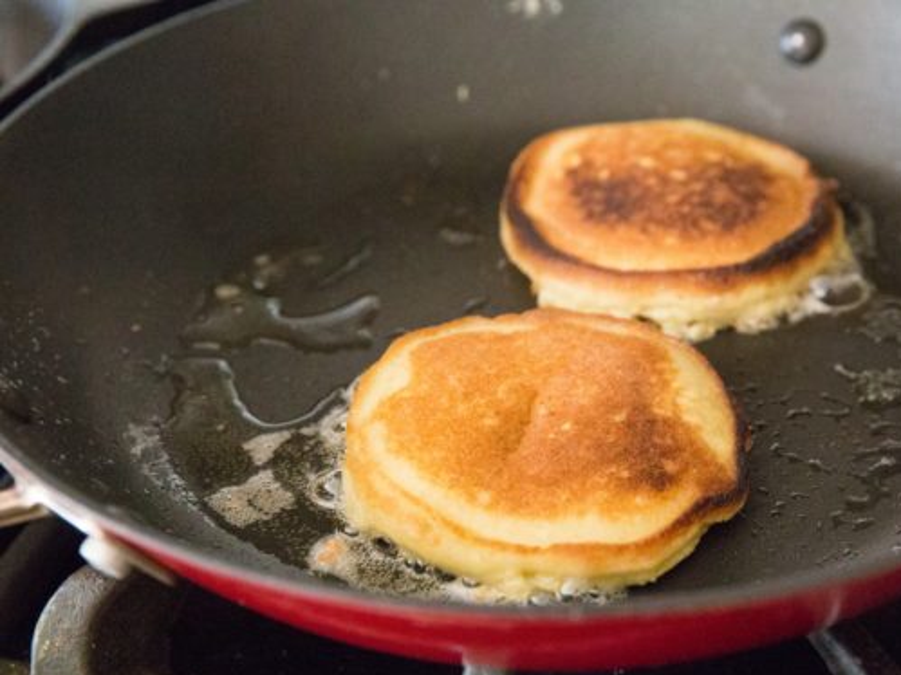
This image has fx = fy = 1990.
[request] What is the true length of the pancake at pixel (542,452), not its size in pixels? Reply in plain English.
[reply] The longest visible dimension of the pancake at pixel (542,452) is 10.0 cm.
